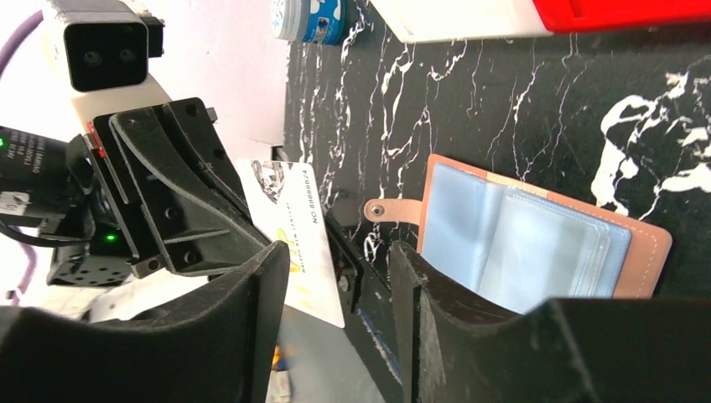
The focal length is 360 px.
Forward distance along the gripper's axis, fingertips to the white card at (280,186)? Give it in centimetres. Approx. 3.1 centimetres.
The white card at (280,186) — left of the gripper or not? yes
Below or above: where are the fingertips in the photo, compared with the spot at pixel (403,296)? Above.
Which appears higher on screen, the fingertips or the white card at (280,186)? The white card at (280,186).
